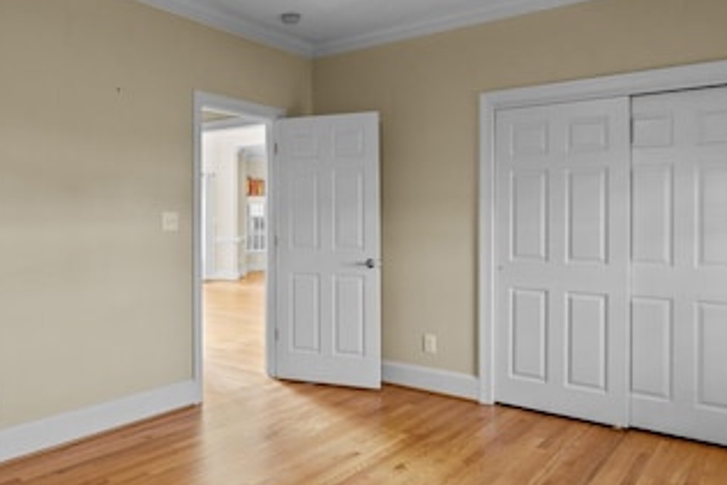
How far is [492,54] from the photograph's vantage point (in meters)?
4.50

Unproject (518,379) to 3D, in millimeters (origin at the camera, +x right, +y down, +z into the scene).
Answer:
(995, 913, 4511)

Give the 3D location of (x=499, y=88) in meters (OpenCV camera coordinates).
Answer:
(0.88, -1.03, 4.47)

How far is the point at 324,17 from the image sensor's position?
4.56 metres

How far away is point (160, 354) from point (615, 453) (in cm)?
269

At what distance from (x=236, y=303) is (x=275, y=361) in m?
4.16

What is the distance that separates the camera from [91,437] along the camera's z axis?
3.55 m

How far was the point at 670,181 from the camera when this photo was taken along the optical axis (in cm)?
397

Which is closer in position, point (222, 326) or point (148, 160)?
point (148, 160)

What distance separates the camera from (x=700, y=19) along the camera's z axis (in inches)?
151

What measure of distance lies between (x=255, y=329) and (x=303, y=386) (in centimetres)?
245

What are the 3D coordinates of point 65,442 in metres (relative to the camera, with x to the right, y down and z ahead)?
(-1.67, 1.11, 3.43)

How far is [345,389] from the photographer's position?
15.8 feet

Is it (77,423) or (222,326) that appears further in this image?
(222,326)

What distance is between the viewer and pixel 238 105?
4.58 metres

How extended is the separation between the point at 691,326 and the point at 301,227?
8.61 feet

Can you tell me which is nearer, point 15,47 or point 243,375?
point 15,47

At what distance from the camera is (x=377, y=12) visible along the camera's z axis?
14.8 feet

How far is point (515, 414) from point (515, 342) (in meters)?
0.46

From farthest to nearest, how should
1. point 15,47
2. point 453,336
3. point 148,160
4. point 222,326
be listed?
point 222,326
point 453,336
point 148,160
point 15,47

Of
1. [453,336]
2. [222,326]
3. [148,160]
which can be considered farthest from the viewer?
[222,326]

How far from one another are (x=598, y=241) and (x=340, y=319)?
1.85 meters

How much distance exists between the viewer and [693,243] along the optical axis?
154 inches
